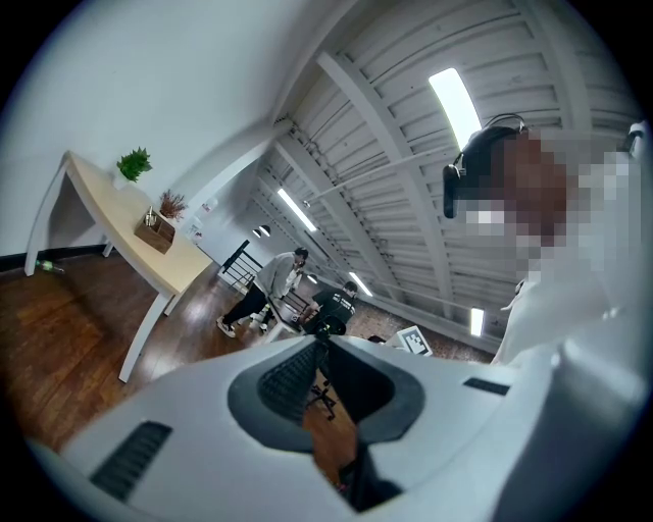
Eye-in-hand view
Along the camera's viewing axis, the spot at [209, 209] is 7.3 feet out.
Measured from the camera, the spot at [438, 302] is 10.9 feet away.
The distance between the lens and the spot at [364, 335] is 14.2 feet.
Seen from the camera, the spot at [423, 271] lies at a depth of 9.7 feet.
